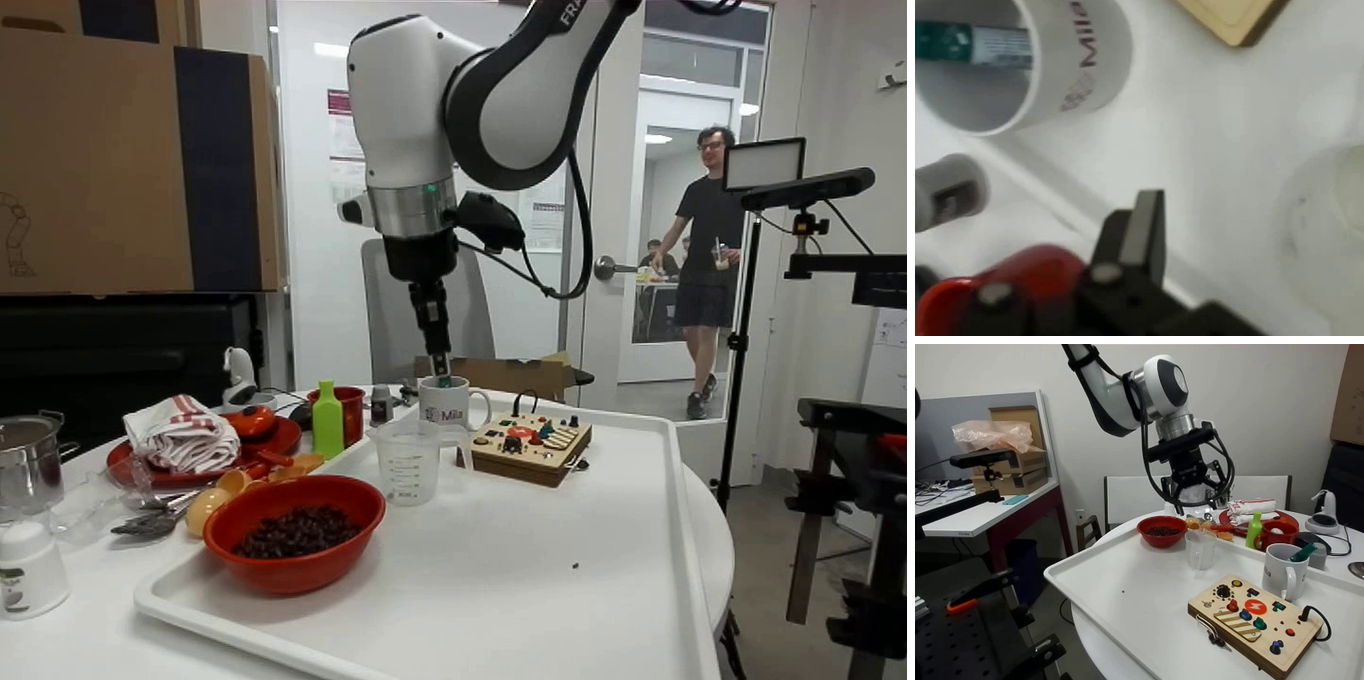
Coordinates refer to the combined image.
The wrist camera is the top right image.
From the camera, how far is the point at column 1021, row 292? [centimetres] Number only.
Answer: 11.5
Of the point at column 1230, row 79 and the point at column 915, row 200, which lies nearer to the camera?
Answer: point at column 1230, row 79
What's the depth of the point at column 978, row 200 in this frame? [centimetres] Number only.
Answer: 43.9
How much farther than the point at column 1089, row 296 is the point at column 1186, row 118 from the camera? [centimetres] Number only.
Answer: 24.7
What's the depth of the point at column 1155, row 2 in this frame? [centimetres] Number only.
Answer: 35.5
